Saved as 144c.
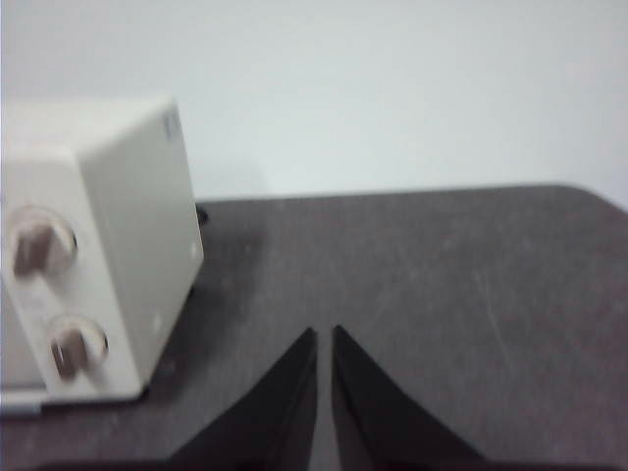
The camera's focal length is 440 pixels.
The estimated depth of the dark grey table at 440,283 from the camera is 19 inches.
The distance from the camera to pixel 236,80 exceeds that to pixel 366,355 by 21 inches.
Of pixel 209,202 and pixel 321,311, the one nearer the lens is pixel 321,311.
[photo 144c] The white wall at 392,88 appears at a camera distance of 26 inches.
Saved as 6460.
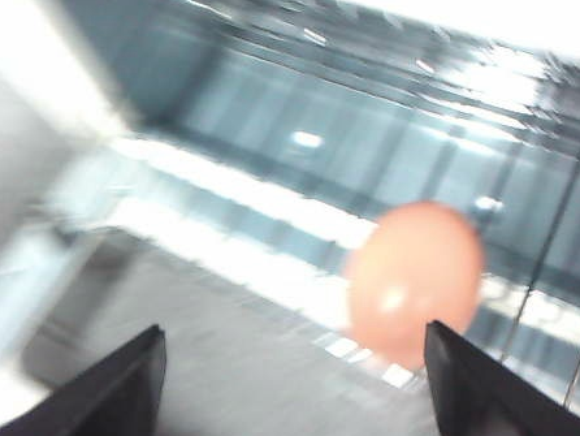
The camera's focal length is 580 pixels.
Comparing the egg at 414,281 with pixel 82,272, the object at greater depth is pixel 82,272.
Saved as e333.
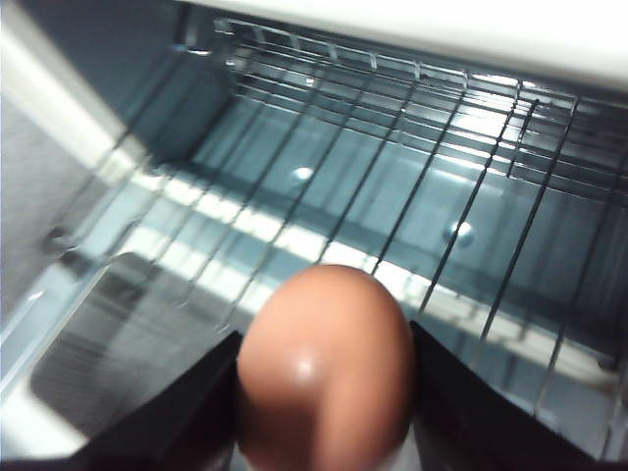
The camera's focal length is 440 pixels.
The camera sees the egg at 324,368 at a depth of 4 inches.
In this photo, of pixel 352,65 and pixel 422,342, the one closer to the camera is pixel 422,342.
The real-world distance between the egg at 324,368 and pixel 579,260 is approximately 7 inches.
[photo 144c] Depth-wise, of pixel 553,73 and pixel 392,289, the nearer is pixel 392,289.
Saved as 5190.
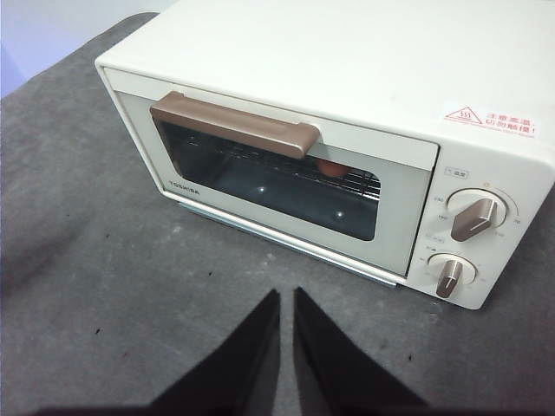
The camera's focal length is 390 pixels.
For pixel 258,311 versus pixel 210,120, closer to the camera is pixel 258,311.
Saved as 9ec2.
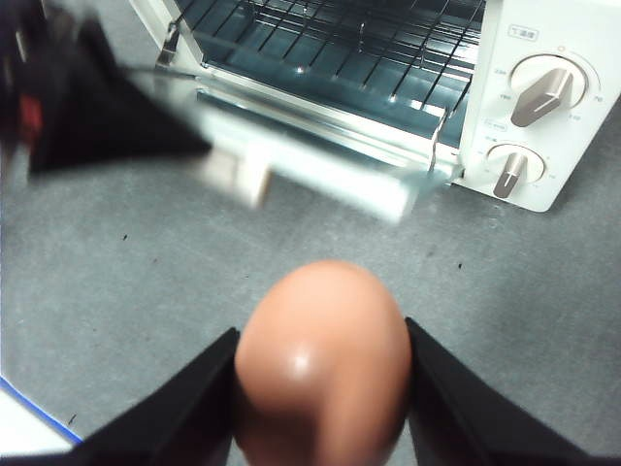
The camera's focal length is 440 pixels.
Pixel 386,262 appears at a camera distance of 14 inches.
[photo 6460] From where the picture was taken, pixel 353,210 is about 12 inches away.
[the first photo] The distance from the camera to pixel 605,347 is 15 inches.
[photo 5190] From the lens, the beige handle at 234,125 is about 11 inches away.
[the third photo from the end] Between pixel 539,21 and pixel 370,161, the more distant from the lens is pixel 370,161.
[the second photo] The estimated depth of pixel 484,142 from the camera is 12 inches.
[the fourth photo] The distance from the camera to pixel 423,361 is 14 inches.
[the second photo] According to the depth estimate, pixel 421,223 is 8 inches from the camera.
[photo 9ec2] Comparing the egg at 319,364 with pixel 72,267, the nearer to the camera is the egg at 319,364.
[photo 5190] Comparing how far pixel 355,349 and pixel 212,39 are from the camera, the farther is pixel 212,39.
